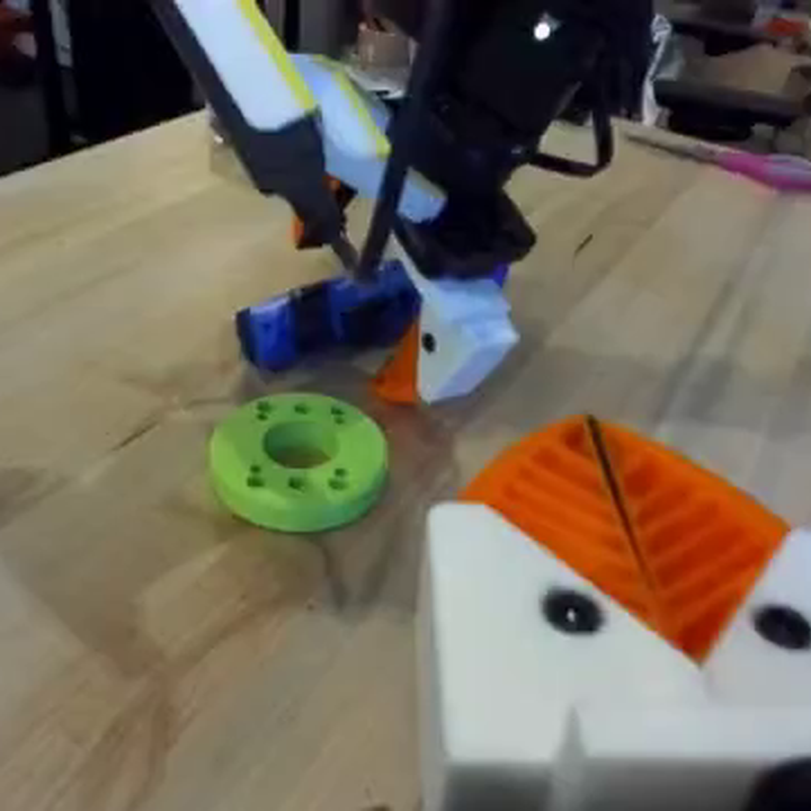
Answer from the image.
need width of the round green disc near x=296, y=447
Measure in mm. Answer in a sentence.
The physical width of the round green disc near x=296, y=447 comes out to 85 millimeters.
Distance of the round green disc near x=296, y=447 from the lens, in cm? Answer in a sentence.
The round green disc near x=296, y=447 is at a depth of 42.8 centimeters.
